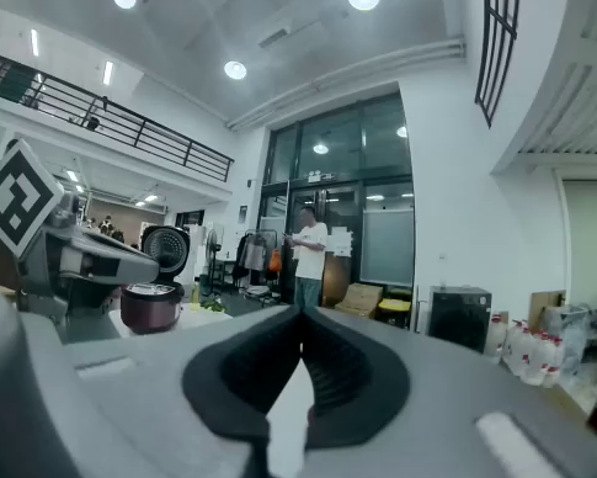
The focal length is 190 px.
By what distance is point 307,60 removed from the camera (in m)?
2.80

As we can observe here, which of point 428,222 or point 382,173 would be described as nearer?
point 428,222

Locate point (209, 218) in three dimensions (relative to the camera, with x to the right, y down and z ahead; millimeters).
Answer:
(-2726, -585, 5391)

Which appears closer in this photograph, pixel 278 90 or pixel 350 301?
pixel 350 301

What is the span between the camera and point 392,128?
9.644 ft

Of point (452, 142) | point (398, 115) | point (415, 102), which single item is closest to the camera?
point (452, 142)

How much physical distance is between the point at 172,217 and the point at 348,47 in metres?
8.18

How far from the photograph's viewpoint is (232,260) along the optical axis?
14.335 feet

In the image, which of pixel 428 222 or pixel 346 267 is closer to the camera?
pixel 428 222

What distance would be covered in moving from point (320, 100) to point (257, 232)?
335.7 cm

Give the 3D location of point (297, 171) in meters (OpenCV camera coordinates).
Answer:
(-0.033, -1.571, 4.166)

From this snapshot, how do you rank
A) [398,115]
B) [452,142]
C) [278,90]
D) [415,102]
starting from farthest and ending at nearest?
[278,90], [398,115], [415,102], [452,142]

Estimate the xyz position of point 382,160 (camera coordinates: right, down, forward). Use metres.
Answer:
(1.537, -1.409, 3.020)

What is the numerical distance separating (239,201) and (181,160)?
1.80m

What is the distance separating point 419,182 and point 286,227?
268.9 cm

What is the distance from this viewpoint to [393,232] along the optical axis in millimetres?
2849

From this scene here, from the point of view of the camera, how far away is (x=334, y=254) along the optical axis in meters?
3.39

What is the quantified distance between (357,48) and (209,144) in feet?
13.97

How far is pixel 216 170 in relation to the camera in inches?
184.89

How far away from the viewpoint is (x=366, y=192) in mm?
3171

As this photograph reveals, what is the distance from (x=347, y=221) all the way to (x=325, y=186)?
2.840ft

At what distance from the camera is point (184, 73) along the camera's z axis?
9.714 feet

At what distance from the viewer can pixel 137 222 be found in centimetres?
609.9
